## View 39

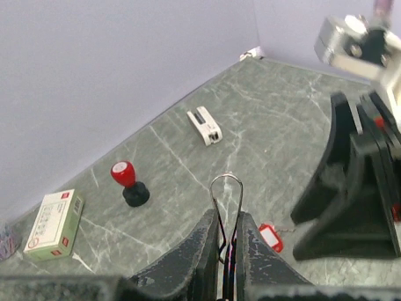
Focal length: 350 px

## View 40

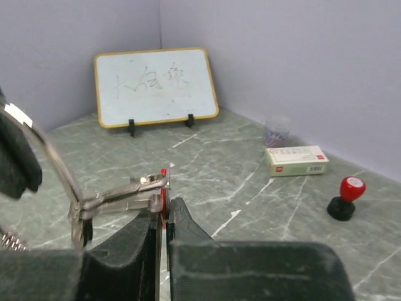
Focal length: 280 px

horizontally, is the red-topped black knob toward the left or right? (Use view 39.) left
